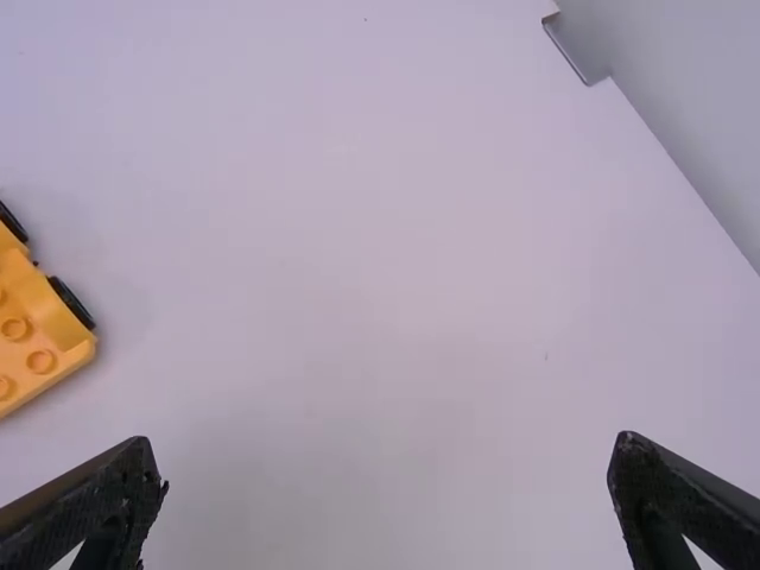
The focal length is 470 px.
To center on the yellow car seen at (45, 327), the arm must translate left.
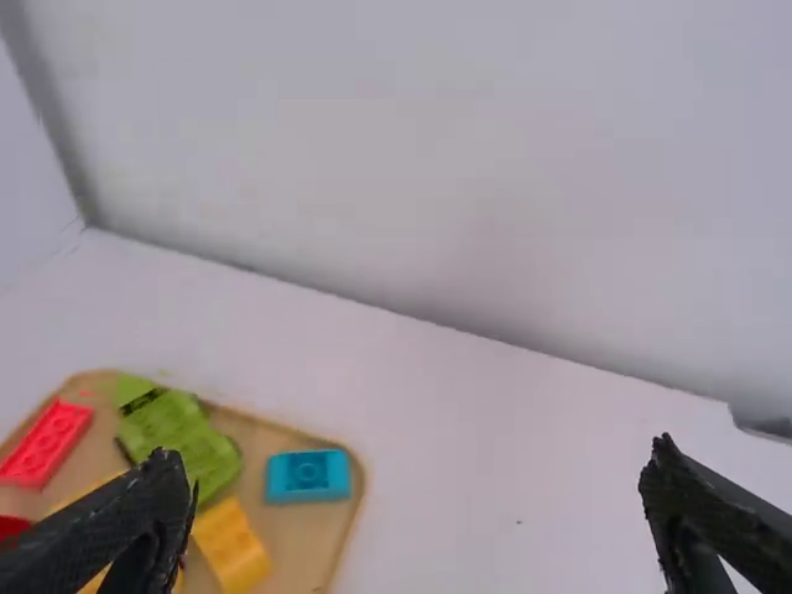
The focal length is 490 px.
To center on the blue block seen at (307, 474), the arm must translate left.
